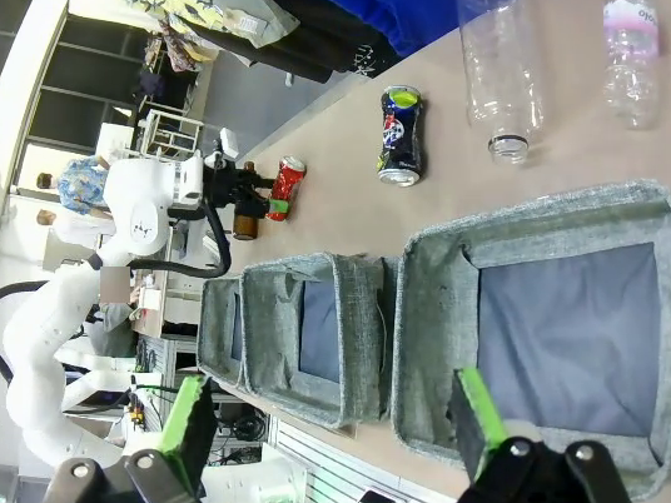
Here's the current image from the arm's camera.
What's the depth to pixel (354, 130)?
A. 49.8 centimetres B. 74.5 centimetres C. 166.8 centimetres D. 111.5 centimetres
B
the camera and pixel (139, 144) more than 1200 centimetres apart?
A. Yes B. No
B
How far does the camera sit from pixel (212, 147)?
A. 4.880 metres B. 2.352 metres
A
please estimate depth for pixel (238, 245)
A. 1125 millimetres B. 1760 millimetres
A
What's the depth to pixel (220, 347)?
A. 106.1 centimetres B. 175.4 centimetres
A
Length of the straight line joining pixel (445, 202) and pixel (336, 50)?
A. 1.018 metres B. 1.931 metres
A
